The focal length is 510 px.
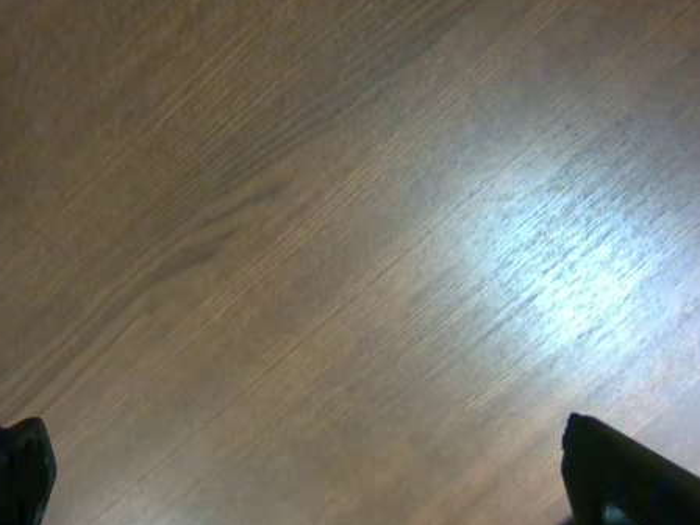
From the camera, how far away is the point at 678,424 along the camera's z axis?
0.374 m

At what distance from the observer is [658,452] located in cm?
37.7

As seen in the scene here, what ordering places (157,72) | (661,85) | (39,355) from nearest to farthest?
1. (157,72)
2. (39,355)
3. (661,85)

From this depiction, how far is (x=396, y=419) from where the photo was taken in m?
0.324

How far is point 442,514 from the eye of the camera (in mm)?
353

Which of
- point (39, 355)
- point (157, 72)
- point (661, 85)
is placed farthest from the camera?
point (661, 85)

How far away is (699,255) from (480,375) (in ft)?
0.511

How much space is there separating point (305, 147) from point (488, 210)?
112 mm

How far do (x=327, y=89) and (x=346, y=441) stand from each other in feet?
0.691

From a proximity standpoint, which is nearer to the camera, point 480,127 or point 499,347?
point 480,127

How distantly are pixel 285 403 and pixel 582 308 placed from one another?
0.193 metres

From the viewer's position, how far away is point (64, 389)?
0.272m

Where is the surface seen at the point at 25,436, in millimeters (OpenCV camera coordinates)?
(-56, 30, 82)

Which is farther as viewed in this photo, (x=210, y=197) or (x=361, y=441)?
(x=361, y=441)

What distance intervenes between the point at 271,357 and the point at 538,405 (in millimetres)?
179

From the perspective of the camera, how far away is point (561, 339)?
0.334m

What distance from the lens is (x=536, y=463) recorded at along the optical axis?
1.171 feet

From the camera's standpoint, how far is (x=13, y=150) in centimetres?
23.6

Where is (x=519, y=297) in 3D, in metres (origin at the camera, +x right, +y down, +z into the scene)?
(0.102, 0.021, 0.320)

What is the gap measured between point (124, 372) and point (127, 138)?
0.131 metres

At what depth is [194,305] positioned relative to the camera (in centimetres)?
27.7

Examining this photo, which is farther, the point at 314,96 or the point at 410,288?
the point at 410,288

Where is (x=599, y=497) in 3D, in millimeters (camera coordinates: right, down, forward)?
(41, 39, 88)
